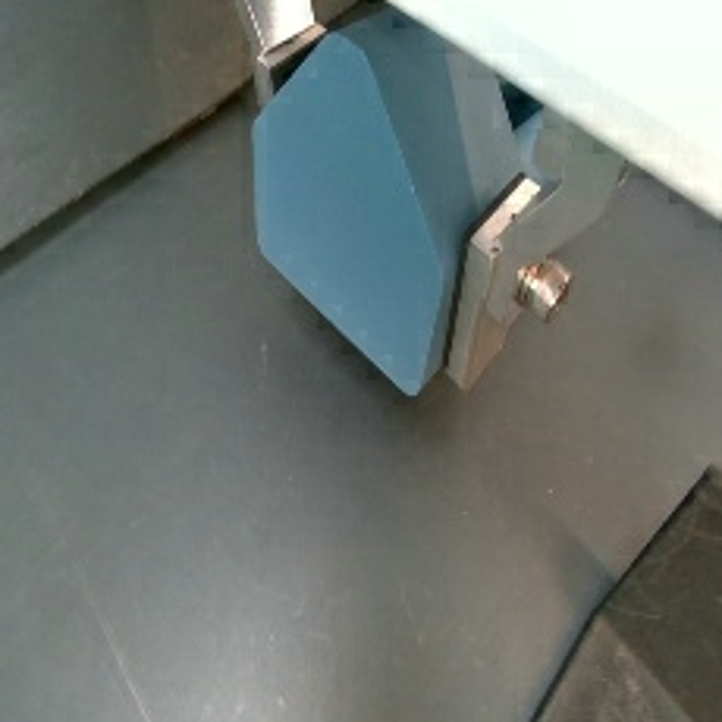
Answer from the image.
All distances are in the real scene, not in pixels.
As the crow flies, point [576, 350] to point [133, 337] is 0.158 m.
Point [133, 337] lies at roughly 0.176 m from the camera.
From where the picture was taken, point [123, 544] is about 0.146 m away.
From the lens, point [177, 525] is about 0.149 m away.
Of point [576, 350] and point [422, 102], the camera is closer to point [422, 102].
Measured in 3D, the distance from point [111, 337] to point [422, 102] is 0.129 m.
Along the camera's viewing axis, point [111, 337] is 0.176 m out.
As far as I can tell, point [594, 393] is 0.166 m from the camera.
